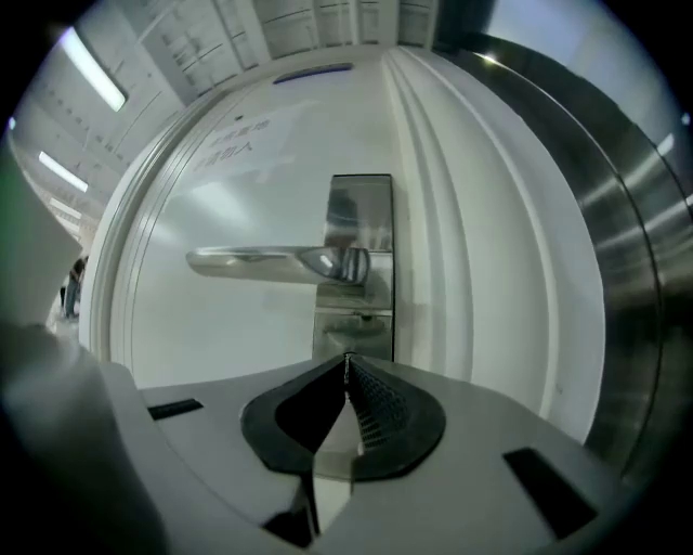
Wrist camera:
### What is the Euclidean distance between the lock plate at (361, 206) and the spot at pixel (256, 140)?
0.273 m

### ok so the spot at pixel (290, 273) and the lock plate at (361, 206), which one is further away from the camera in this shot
the lock plate at (361, 206)

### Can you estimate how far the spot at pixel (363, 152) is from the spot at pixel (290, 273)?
0.197 m

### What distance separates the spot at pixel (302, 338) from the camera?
0.140 m

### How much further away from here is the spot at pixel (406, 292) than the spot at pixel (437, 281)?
0.029 m

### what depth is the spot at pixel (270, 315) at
0.149 m

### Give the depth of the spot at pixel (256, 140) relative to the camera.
0.230 m

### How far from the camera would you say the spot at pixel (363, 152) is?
0.185 m

